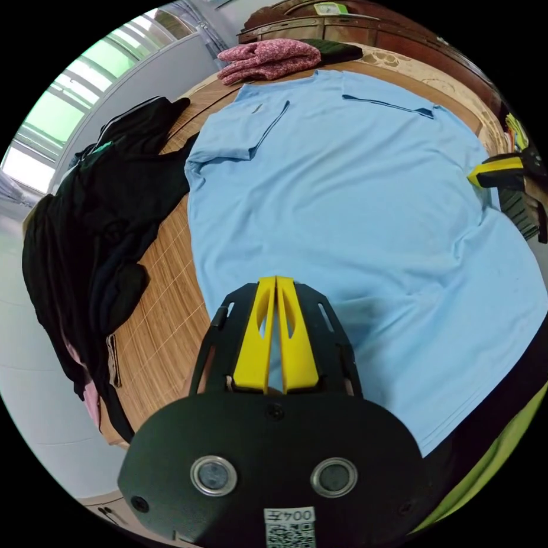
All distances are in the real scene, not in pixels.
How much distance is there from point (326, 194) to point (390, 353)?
0.634 ft

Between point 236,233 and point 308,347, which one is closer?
point 308,347

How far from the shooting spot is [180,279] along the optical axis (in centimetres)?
24.0

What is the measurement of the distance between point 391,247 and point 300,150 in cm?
19.5

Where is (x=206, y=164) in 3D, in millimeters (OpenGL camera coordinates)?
(-127, 207, -261)

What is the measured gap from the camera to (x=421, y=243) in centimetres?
13.9

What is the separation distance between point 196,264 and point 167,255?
0.092 m

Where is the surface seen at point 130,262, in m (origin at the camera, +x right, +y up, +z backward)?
(-0.310, 0.030, -0.280)

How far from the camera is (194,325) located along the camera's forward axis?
21.1cm

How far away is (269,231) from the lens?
7.82 inches

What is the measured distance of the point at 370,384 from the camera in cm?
13.0

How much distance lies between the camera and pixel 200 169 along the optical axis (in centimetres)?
26.3

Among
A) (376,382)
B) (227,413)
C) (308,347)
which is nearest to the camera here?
(227,413)

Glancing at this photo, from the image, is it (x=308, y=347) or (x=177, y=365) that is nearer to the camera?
(x=308, y=347)

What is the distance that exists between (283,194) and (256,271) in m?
0.108

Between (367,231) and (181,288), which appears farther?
(181,288)

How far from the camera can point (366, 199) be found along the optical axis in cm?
16.9

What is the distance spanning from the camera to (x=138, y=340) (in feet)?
0.812

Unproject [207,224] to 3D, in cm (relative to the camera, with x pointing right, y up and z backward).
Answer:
(-9.9, 7.4, -23.4)

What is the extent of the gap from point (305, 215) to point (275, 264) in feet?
0.226

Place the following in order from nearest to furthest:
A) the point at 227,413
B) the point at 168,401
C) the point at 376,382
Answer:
the point at 227,413, the point at 376,382, the point at 168,401

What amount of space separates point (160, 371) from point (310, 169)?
39.2 cm

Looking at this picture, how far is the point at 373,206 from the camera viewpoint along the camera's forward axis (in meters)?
0.165
